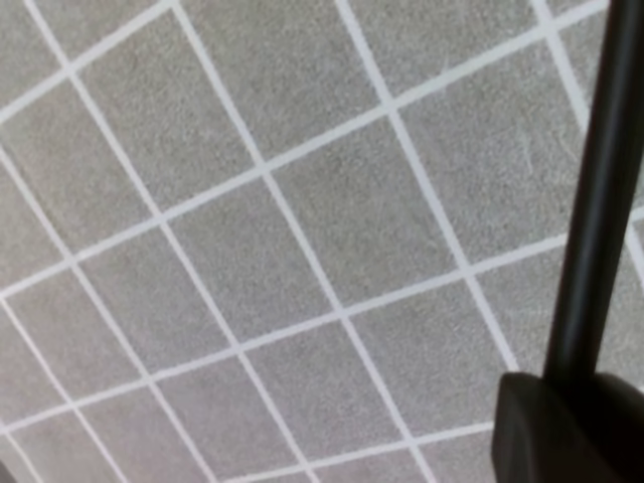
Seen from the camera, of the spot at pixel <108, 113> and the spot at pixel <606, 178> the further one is the spot at pixel <108, 113>.
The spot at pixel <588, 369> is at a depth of 98 millimeters.
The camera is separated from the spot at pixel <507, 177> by 153 millimeters.
